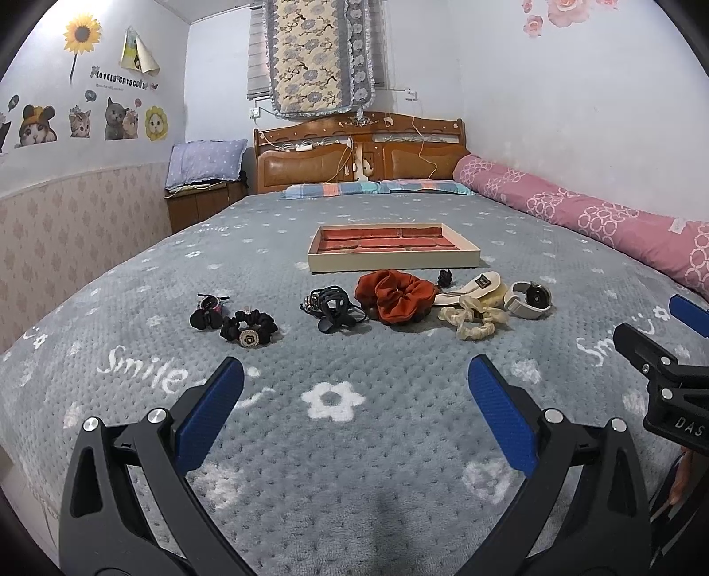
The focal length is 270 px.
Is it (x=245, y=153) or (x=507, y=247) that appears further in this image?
(x=245, y=153)

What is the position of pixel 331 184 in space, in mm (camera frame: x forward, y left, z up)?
(1729, 149, 642)

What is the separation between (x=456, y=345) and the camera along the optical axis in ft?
0.903

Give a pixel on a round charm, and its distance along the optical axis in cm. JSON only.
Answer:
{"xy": [249, 340], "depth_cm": 28.8}

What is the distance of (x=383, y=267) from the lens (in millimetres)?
496

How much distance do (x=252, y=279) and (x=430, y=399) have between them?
37.8cm

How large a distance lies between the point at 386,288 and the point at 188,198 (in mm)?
2070

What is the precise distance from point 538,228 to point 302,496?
3.276ft

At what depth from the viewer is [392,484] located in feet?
0.468

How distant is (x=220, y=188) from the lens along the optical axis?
1768mm

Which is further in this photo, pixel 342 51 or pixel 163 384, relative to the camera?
pixel 342 51

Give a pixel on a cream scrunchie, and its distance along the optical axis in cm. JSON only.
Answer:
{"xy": [473, 319], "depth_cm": 30.6}

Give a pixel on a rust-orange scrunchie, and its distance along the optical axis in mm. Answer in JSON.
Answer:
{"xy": [395, 297], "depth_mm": 319}

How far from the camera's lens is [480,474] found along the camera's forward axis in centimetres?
13.8

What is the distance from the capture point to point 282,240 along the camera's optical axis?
71.8 cm

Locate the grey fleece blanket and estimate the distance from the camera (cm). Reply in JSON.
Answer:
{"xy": [333, 465], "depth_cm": 15.8}

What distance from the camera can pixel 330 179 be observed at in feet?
6.538

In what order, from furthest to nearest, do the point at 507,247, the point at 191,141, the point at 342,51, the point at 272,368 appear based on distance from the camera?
the point at 191,141 > the point at 342,51 > the point at 507,247 > the point at 272,368

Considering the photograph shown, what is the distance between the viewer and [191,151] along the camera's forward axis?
174.5 centimetres

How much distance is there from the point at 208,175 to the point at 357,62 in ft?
4.905

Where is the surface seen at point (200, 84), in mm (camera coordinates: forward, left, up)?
(1727, 1423, 1827)

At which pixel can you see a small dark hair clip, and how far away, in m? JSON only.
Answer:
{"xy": [207, 310], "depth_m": 0.327}
